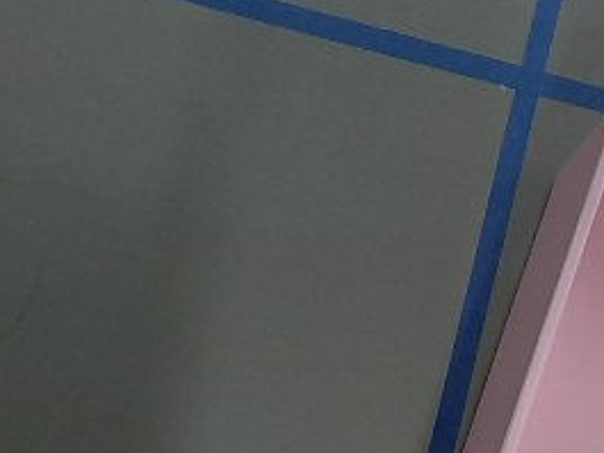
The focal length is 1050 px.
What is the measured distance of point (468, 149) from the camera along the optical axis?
427 millimetres

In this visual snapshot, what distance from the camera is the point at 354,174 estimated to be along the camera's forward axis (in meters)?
0.425

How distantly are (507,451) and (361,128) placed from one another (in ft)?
0.531

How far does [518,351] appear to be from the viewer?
35.2cm

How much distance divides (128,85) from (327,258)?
0.104 meters

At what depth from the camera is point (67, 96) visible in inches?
16.76

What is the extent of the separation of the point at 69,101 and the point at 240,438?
149 millimetres

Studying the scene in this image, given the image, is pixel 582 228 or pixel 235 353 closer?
pixel 582 228

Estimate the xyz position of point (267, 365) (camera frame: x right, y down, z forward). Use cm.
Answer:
(-1.3, 5.5, 41.5)

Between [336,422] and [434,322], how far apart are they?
56 mm

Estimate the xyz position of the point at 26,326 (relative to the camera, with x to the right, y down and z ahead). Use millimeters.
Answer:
(-106, 39, 415)

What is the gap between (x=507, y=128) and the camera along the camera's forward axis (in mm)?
428

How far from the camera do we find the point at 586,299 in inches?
16.47

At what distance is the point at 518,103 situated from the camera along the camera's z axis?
0.430 m

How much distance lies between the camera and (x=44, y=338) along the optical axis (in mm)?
415

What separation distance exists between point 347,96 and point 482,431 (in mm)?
145

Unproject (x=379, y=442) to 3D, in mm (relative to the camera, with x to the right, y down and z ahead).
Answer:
(31, 86, 413)

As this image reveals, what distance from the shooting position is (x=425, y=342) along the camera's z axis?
0.418 meters

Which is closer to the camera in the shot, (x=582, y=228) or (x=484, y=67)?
(x=582, y=228)

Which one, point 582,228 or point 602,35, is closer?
point 582,228

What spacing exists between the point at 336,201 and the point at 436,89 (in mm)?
62
